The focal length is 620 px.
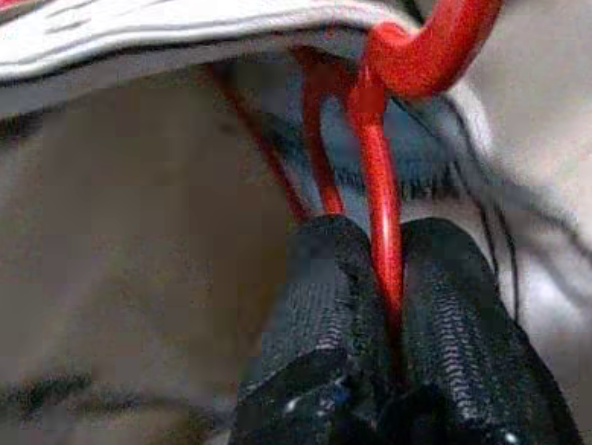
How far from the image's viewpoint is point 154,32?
0.370 feet

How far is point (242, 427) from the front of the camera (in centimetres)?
6.2

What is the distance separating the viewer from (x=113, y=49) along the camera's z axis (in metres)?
0.12

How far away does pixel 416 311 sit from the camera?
7.1 centimetres

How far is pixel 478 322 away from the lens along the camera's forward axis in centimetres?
6.6

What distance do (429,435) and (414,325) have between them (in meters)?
0.01

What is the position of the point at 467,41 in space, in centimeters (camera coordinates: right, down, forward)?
(1.9, -2.0, 6.4)

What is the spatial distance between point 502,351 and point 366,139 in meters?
0.04

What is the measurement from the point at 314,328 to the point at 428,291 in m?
0.02

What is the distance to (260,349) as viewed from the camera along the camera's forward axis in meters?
0.07

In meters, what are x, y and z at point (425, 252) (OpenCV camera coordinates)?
(0.017, 0.004, 0.081)

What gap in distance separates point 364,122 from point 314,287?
1.24 inches

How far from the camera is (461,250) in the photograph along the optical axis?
80 mm

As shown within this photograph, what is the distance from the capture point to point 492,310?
6.9 centimetres

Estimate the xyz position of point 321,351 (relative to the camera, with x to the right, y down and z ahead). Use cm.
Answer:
(0.3, 1.3, 6.3)

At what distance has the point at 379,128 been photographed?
93mm
